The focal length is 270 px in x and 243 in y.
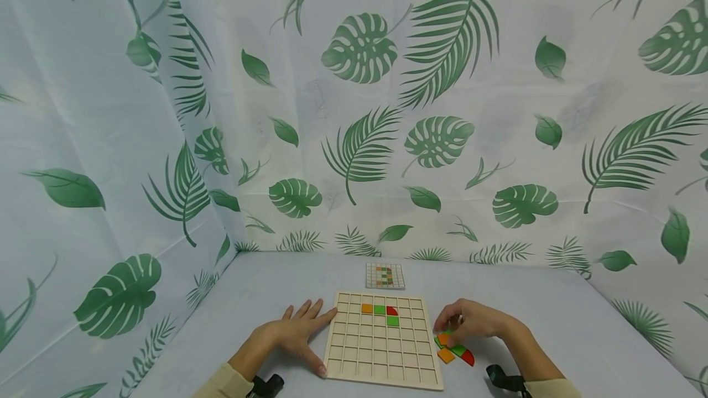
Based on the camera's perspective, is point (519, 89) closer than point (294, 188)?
Yes

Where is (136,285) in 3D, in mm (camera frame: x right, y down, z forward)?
(-330, 153, 426)

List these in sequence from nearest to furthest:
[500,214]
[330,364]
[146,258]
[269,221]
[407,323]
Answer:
1. [146,258]
2. [330,364]
3. [407,323]
4. [500,214]
5. [269,221]

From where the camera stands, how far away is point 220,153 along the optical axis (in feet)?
1.94

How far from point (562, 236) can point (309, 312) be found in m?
0.69

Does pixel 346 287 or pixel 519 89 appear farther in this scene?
pixel 346 287

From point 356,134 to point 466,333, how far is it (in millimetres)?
515

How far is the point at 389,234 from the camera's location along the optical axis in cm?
78.2

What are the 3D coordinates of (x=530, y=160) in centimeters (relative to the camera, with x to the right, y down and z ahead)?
(42.3, -9.7, 60.5)

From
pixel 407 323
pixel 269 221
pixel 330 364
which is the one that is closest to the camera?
pixel 330 364

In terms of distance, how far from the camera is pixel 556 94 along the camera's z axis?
0.53 meters

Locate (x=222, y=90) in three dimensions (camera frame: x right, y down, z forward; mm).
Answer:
(-260, -258, 573)

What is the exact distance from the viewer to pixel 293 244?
844 mm

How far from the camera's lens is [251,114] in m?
0.63

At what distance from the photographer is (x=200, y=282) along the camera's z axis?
63.2cm

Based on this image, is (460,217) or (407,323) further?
(460,217)

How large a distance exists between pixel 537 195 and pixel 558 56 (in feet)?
1.07

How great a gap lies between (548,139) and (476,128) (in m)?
0.15

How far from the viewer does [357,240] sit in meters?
0.82

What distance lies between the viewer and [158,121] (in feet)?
1.29

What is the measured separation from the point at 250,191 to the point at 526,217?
72.9 centimetres

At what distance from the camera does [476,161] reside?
622 millimetres

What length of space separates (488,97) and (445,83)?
0.10 meters
